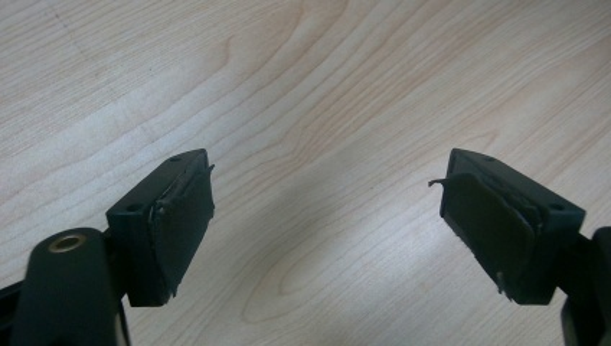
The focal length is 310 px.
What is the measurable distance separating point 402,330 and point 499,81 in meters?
0.16

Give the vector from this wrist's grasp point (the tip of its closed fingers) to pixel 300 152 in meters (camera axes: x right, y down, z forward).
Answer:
(-0.008, -0.007, 0.061)

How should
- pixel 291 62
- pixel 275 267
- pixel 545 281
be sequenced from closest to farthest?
pixel 545 281 < pixel 275 267 < pixel 291 62

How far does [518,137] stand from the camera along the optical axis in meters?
0.19

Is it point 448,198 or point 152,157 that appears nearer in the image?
point 448,198

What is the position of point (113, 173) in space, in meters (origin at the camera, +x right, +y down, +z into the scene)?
(-0.096, 0.000, 0.156)

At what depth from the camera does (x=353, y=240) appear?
163mm

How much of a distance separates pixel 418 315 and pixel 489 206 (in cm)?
10.1

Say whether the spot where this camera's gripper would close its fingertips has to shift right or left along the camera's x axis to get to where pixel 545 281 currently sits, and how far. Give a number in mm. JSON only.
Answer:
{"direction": "right", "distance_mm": 51}

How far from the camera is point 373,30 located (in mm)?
189

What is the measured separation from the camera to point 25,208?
0.485 feet

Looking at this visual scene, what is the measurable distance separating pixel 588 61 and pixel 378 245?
188 mm

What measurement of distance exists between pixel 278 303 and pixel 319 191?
59 millimetres

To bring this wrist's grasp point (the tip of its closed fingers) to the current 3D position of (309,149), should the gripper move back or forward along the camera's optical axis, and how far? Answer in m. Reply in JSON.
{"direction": "forward", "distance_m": 0.062}

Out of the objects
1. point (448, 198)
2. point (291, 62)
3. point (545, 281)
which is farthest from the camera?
point (291, 62)

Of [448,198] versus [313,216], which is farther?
[313,216]

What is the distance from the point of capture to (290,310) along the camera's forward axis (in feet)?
0.50

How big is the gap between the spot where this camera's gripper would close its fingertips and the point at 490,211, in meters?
0.05

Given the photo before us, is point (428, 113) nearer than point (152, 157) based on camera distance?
No

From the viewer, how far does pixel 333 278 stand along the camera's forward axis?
0.16 metres

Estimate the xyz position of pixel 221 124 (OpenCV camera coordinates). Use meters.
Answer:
(-0.045, -0.026, 0.167)

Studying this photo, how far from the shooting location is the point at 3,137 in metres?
0.15

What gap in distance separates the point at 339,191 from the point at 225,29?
11.2 centimetres

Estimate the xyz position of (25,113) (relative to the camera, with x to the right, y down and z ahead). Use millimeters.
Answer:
(-141, -30, 156)

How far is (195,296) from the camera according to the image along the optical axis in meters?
0.15

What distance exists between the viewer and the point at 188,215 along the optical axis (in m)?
0.09
